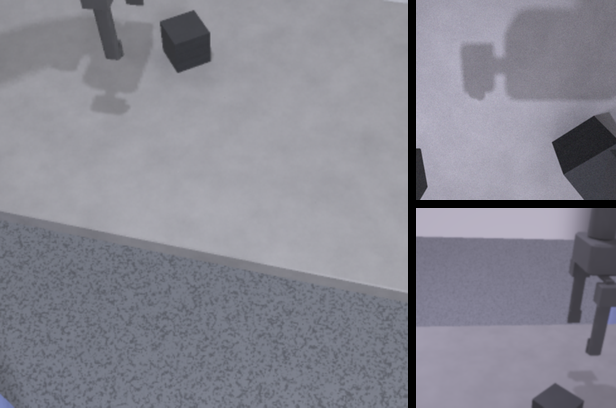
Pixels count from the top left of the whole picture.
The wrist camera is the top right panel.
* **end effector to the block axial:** 6.6 cm
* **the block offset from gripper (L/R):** 6.7 cm right
